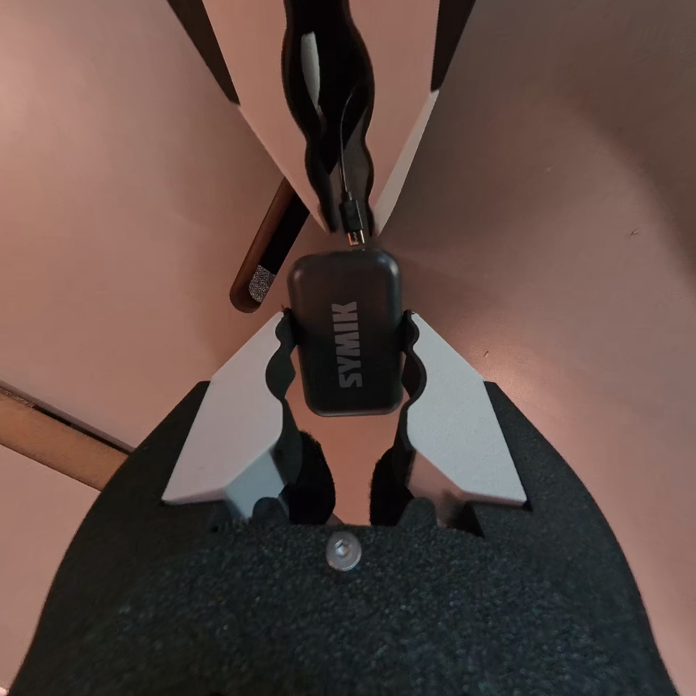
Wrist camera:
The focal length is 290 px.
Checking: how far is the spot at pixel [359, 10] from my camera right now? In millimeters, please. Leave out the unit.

81

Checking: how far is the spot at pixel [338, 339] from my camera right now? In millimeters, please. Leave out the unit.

125

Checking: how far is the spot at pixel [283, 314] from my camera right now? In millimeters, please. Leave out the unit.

124

